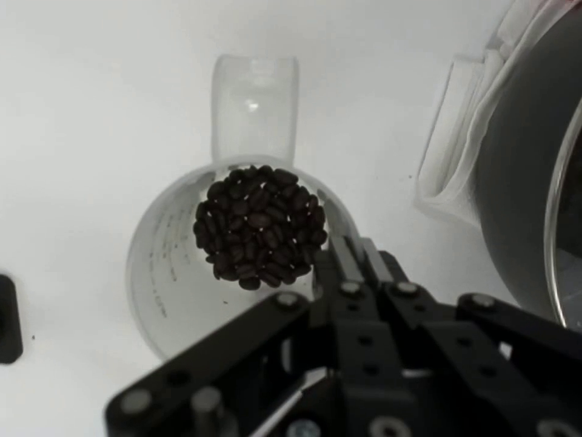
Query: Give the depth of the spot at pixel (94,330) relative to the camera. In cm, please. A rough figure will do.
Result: 35 centimetres
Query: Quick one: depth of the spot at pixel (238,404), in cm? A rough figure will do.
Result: 10 centimetres
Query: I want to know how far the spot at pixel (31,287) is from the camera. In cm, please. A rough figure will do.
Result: 35 centimetres
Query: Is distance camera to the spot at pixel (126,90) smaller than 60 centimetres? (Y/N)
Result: Y
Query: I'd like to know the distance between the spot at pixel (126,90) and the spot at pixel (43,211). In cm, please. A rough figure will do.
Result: 11 centimetres
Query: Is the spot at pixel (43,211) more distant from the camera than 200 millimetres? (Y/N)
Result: Y
